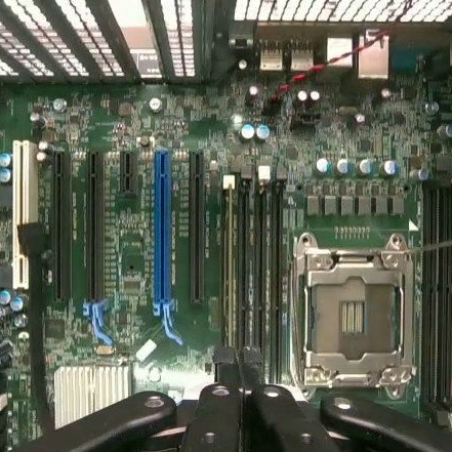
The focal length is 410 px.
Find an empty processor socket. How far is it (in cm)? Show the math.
Position in the image: (351, 316)
Endpoints: (353, 385), (354, 249)
Apparent size = sqrt((354 - 353)^2 + (385 - 249)^2) = 136 px
Physical size: about 8.3 cm
Depth = focal length * physical size / apparent size = 410 * 8.3 / 136 = 25.0 cm
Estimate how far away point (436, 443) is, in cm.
8.3
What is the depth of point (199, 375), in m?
0.248
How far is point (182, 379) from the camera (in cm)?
24.8
